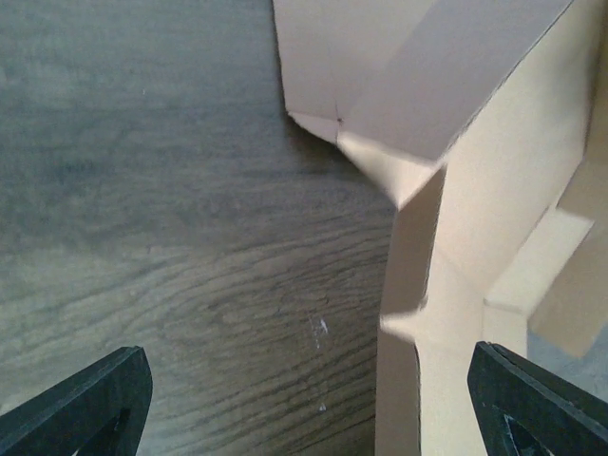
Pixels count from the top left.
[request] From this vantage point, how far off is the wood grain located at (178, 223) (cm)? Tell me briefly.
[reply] Roughly 29.2cm from the viewpoint.
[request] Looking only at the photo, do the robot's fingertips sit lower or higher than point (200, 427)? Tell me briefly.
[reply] In the photo, the robot's fingertips appear higher than point (200, 427).
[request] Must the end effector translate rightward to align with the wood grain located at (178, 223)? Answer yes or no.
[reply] No
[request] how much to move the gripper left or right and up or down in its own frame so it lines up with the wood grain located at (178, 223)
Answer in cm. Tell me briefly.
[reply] Move the gripper 10.3cm to the left and 4.6cm down.
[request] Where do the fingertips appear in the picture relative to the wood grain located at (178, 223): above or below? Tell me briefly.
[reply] The fingertips appear below the wood grain located at (178, 223) in the picture.
